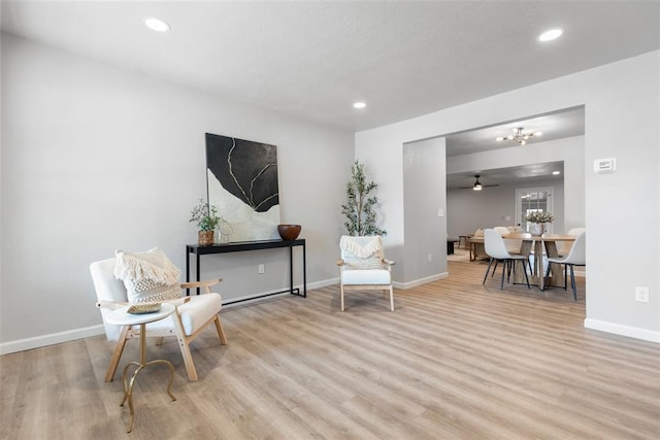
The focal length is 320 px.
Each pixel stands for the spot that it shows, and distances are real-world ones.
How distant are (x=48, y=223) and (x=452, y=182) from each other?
31.3 feet

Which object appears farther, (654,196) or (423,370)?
(654,196)

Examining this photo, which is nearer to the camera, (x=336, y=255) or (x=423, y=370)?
(x=423, y=370)

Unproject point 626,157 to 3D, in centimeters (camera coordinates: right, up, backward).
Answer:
(257, 55, -274)

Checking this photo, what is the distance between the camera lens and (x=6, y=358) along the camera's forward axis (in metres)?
2.41

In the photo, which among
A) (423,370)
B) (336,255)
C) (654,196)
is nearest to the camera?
(423,370)

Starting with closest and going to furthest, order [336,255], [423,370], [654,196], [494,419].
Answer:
[494,419]
[423,370]
[654,196]
[336,255]

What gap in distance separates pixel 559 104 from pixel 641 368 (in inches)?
93.0

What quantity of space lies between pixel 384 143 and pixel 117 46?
3.44 metres

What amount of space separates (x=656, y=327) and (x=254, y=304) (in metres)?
3.86

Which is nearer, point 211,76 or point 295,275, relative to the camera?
point 211,76

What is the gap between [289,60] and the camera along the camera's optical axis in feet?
9.23

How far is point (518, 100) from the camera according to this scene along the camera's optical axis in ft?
11.2

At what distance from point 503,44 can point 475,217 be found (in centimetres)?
951

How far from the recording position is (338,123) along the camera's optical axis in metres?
4.71

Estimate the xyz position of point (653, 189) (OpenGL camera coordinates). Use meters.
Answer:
(2.68, 0.26, -2.62)

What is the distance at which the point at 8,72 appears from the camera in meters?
2.48

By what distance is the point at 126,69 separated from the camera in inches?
119

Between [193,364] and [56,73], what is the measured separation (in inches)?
106

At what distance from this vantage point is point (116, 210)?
2961mm

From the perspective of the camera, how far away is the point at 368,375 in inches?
83.3

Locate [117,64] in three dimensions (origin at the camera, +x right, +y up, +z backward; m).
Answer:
(-1.97, 1.44, -2.92)

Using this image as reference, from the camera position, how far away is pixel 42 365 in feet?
7.54
